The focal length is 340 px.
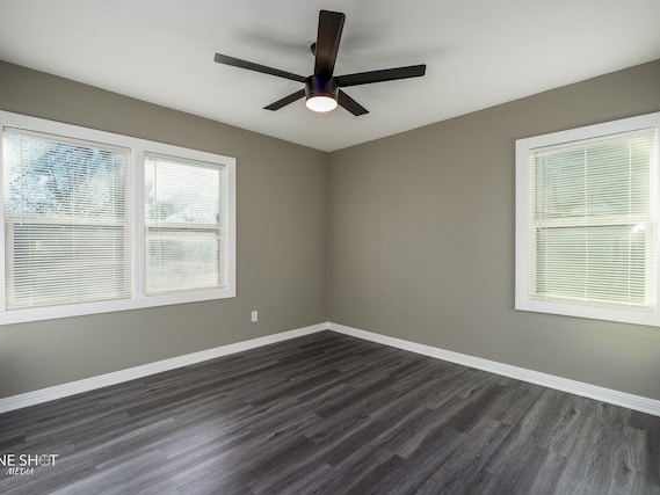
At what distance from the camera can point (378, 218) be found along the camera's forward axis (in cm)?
448

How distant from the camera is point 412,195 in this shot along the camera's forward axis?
13.5 feet

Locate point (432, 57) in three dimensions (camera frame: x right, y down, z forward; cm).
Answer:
(77, -143, 252)

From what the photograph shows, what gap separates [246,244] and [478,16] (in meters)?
3.15

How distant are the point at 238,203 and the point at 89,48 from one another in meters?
1.94

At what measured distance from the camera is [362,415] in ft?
8.38

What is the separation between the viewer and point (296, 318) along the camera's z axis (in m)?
4.67

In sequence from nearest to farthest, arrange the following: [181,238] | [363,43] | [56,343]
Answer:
[363,43]
[56,343]
[181,238]

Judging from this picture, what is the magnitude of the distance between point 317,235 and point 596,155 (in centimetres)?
331

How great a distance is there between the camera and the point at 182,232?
3.65m

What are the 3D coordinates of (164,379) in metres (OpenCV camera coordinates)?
(-1.58, 1.26, 3.23)

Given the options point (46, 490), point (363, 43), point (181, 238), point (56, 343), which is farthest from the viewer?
point (181, 238)

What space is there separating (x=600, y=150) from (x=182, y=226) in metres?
3.99

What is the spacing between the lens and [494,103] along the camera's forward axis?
3.32m

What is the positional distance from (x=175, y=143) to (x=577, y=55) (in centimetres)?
362

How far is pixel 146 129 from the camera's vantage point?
3.34m

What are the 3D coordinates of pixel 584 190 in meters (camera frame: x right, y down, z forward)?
(2.21, -0.49, 2.90)

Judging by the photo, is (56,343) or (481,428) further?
(56,343)

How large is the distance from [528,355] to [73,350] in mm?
4099

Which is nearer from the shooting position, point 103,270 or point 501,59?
point 501,59

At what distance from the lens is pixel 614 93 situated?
272cm

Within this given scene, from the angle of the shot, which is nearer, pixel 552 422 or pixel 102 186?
pixel 552 422

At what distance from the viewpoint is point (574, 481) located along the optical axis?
73.0 inches
